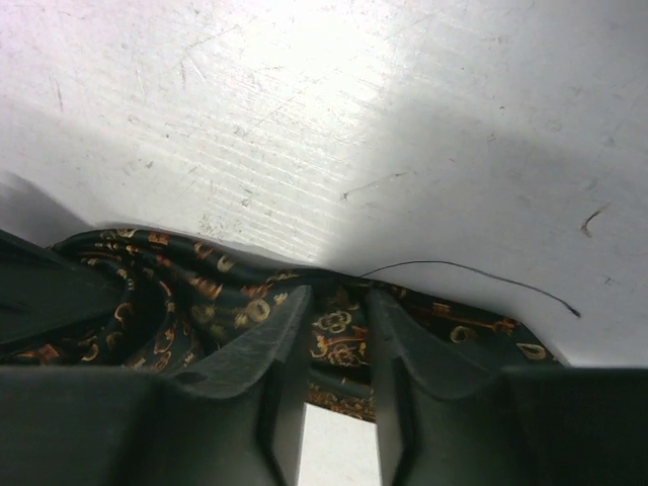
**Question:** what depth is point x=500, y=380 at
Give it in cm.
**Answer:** 3.6

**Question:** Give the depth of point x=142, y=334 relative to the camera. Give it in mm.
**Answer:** 166

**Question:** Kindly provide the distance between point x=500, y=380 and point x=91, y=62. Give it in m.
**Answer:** 0.148

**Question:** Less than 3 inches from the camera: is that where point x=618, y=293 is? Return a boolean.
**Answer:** False

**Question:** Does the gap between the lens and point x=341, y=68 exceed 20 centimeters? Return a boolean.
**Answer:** False

